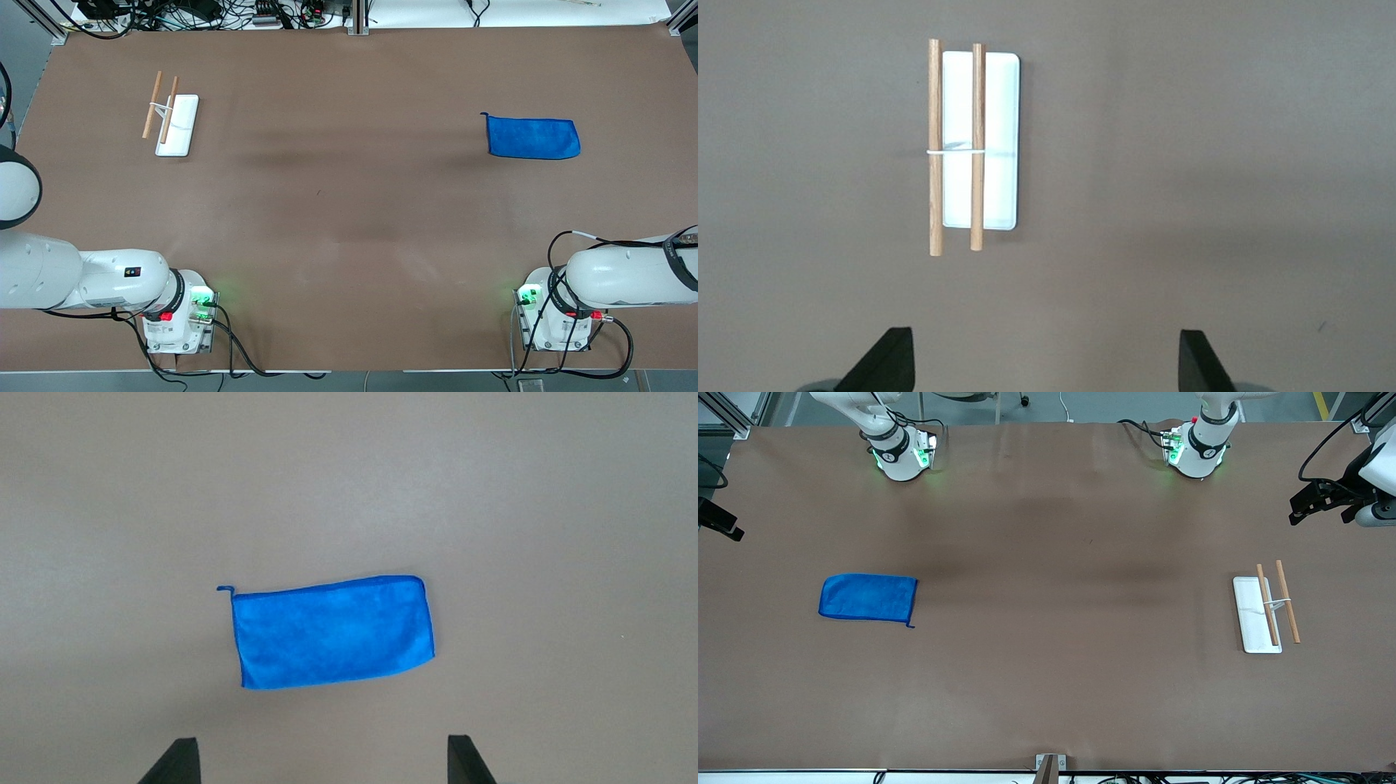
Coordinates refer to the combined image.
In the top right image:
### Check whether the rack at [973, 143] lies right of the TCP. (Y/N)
N

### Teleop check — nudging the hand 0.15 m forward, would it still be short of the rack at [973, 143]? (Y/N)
Y

